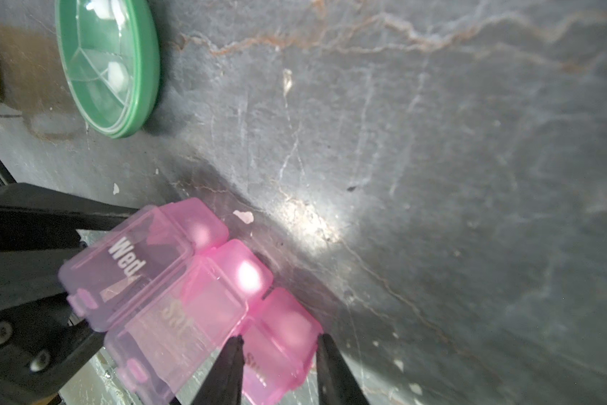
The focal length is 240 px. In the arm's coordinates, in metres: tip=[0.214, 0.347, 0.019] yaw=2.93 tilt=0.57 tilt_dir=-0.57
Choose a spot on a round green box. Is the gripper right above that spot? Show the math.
Round green box: pixel (108, 64)
Going straight down, the gripper lands at: (280, 346)
Error right in the image ≈ -0.102 m
Error up in the image ≈ 0.106 m
Image right, in the arm's axes = (cos(yaw), sin(yaw)) = (cos(2.93), sin(2.93)) = (-0.978, 0.210)
Image up, in the arm's axes = (-sin(yaw), cos(yaw)) = (-0.210, -0.978)
Move = error right × image right + error up × image up = -0.102 × (-0.978, 0.210) + 0.106 × (-0.210, -0.978) = (0.077, -0.125) m
Target = tip + move = (0.214, 0.347) + (0.077, -0.125) = (0.291, 0.222) m
Length of the move = √(0.077² + (-0.125)²) = 0.147 m
Lined up (within 0.02 m)? 0.147 ≥ 0.02, so no
